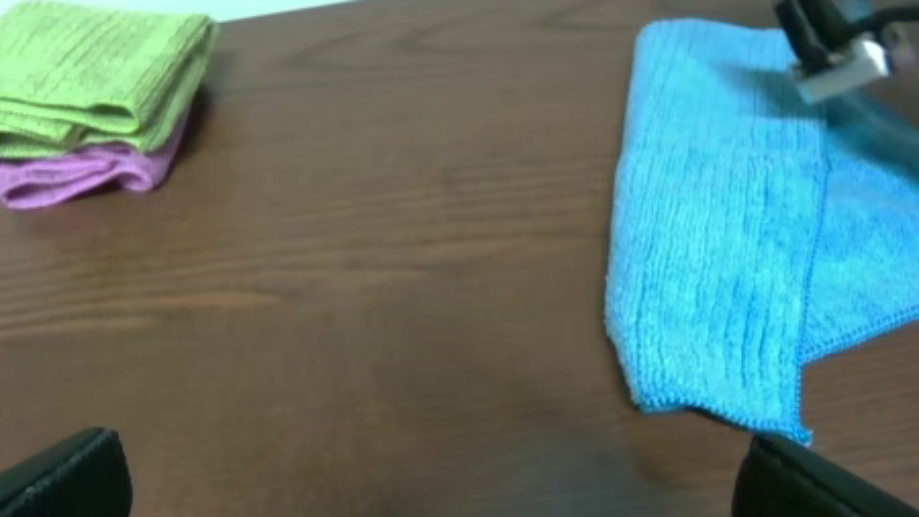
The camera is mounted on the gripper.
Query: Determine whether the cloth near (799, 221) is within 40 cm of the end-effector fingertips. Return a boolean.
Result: true
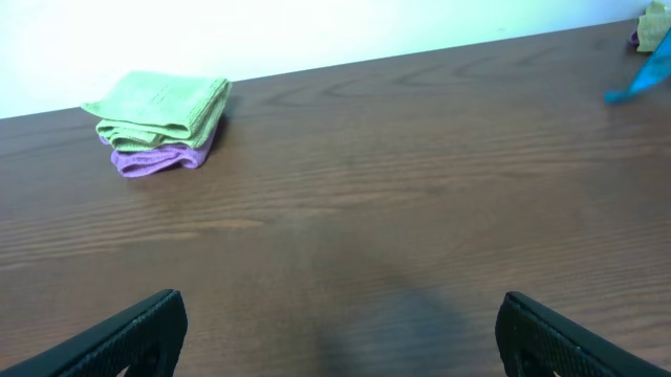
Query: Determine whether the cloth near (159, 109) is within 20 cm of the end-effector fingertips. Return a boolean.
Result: false
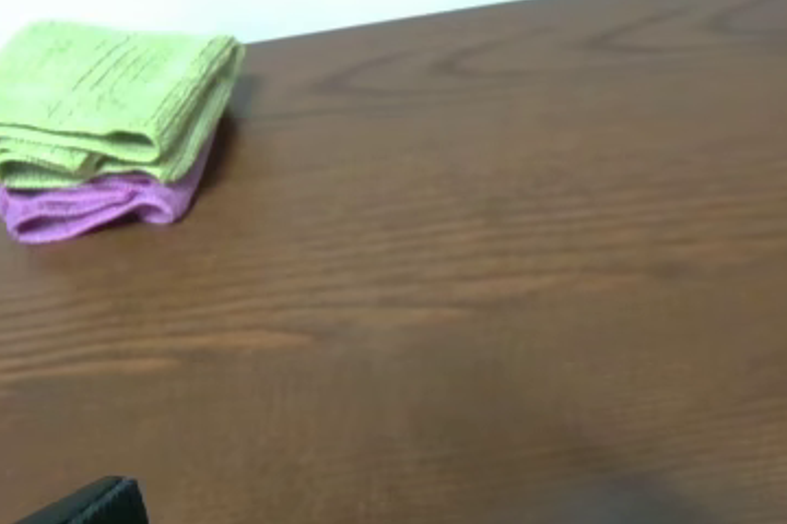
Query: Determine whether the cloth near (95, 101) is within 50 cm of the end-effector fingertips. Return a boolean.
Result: true
